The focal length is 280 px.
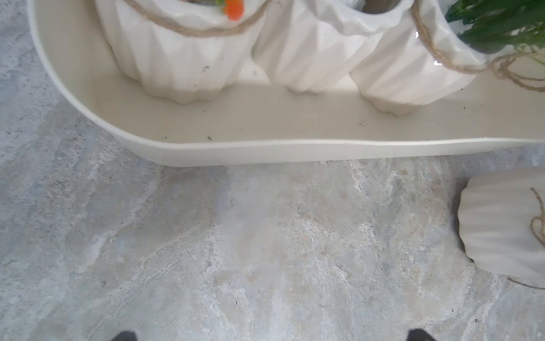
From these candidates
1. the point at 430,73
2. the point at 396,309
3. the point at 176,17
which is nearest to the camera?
the point at 176,17

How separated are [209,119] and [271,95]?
5.1 centimetres

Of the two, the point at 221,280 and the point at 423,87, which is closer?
the point at 221,280

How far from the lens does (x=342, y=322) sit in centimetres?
20.8

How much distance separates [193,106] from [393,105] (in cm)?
16.2

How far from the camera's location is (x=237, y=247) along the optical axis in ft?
0.620

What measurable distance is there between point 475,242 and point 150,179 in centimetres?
28.0

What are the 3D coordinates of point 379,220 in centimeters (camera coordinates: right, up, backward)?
(9.1, -4.1, -23.4)

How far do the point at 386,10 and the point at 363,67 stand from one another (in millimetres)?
55

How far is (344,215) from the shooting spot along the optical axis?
223mm

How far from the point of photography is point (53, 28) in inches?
4.29

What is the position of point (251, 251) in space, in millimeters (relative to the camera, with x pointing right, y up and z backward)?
(-15, -54, -192)

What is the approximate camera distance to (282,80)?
208 millimetres

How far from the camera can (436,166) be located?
0.267 m

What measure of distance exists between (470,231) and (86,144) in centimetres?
31.6

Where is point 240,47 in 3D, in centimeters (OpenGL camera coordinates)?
(-1.7, 5.8, -14.4)

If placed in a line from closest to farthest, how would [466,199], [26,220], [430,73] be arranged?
[26,220] < [430,73] < [466,199]

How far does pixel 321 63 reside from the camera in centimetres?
17.9

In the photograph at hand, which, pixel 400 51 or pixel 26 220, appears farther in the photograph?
pixel 400 51

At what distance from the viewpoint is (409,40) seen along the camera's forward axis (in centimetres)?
18.7

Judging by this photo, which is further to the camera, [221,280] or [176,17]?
[221,280]

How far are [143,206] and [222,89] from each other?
0.088 m

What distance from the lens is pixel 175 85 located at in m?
0.160
